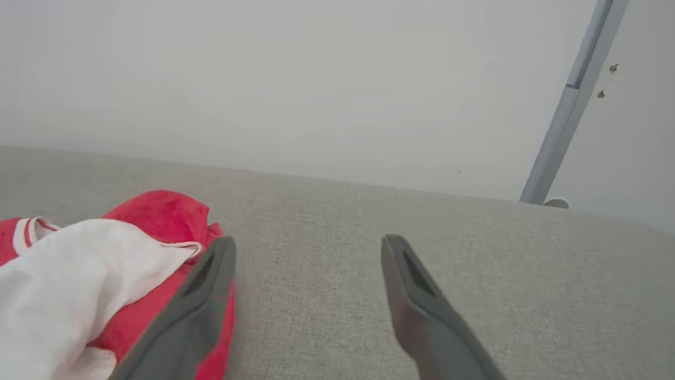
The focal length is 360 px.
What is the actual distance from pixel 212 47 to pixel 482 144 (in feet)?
1.414

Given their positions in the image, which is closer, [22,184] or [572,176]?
[22,184]

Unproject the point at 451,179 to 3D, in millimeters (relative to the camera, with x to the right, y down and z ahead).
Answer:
(182, -16, 607)

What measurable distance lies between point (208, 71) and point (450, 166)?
0.406m

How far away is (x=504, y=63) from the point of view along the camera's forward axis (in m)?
0.508

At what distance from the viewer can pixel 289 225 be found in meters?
0.335

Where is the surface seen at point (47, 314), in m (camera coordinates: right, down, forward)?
(-0.134, 0.058, 0.155)

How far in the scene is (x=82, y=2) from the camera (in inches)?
19.50

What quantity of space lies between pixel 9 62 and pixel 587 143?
3.165 ft

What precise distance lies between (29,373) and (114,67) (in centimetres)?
54.3

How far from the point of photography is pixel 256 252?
0.297m

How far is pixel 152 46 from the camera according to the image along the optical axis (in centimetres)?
52.4

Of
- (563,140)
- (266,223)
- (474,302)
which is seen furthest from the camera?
(563,140)

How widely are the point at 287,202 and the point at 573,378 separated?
0.261m

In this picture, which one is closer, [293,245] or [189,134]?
[293,245]

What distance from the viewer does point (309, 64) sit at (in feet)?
1.717

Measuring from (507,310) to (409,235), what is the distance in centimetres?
9.8

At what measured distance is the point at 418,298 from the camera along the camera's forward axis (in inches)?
3.33

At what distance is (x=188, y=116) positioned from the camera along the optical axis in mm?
583

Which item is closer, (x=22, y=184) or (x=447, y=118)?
(x=22, y=184)

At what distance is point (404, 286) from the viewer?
8.8 centimetres

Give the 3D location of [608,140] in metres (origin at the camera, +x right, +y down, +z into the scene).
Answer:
(0.411, -0.076, 0.584)

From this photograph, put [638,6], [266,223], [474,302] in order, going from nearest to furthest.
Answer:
[474,302]
[266,223]
[638,6]
